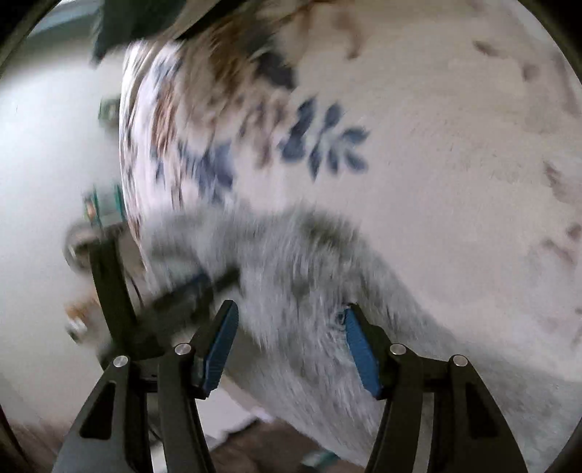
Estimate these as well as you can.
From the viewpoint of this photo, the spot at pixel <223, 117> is 14.0 cm away.
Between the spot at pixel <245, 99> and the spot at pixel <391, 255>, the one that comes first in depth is the spot at pixel <391, 255>.
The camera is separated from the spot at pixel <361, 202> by 9.9 cm.
